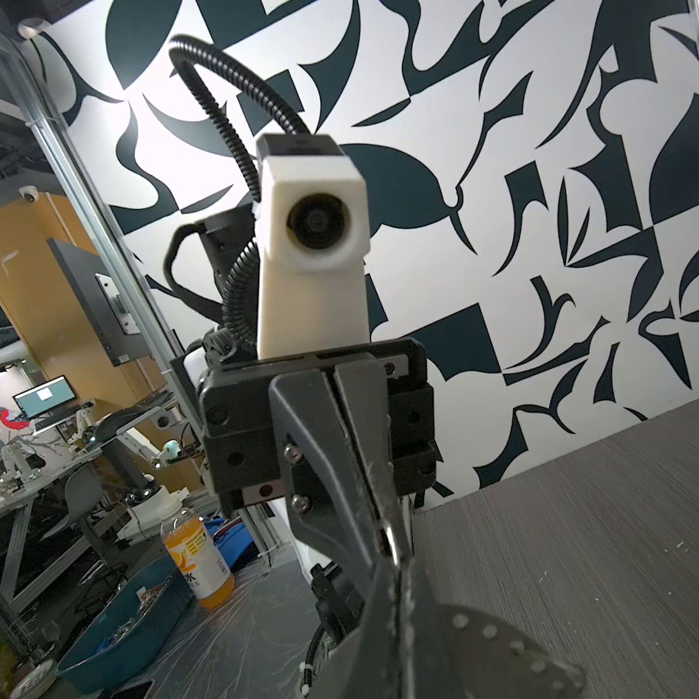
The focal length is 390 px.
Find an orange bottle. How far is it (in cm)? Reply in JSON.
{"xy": [190, 544], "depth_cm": 69.0}
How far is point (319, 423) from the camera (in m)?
0.138
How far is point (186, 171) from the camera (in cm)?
66.6
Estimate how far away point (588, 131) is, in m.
0.662
